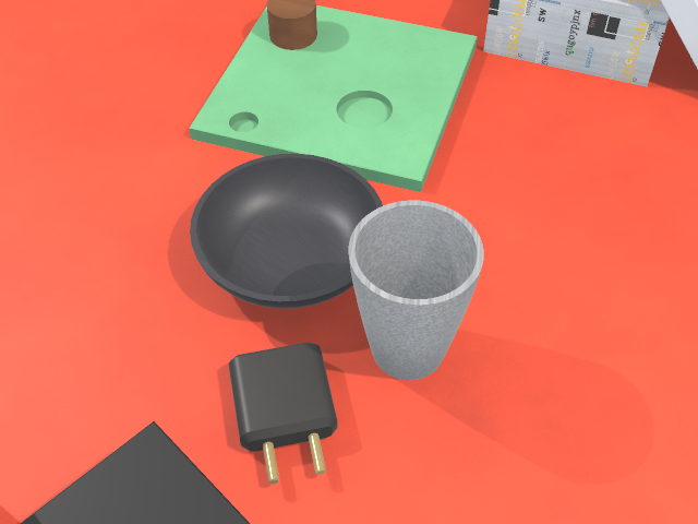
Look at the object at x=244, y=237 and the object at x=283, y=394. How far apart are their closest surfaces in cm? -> 1.7
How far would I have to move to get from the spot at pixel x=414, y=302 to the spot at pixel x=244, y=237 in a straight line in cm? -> 13.4
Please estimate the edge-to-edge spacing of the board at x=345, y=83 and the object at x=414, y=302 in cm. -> 7.8
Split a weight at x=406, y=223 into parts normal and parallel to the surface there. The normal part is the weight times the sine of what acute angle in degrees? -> 6
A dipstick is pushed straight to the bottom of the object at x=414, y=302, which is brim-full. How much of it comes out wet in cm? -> 6.8
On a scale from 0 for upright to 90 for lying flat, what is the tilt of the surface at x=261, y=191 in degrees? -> 43
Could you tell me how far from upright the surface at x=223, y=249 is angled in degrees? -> 53
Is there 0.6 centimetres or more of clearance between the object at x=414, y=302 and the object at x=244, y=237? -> yes
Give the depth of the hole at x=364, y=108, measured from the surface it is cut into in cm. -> 0.5
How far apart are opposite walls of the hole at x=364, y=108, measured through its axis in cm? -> 3.1
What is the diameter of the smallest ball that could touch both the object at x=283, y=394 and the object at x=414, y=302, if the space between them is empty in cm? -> 2.1
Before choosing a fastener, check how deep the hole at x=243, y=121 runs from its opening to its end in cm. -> 0.6
